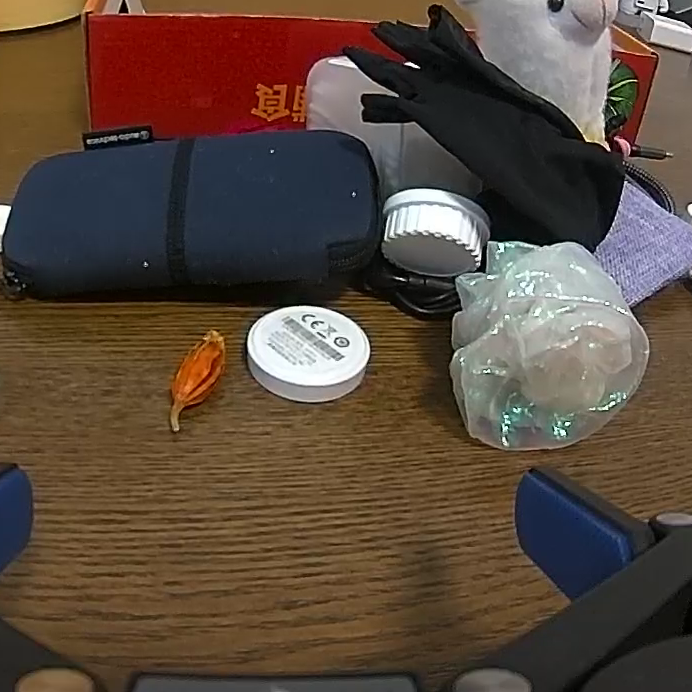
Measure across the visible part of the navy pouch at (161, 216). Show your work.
True span ≈ 13.9 cm
Opposite edges: (10, 216), (381, 216)
Apparent span = 381 - 10 = 371 px
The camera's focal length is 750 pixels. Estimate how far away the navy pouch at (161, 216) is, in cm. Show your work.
Distance from the camera = focal length × true span / apparent span = 750 × 13.9 / 371 = 28.1 cm
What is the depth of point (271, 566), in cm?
18.5
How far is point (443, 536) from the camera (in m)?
0.20
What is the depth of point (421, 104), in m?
0.25
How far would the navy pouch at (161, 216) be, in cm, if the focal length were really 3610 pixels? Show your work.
Distance from the camera = focal length × true span / apparent span = 3610 × 13.9 / 371 = 135.3 cm
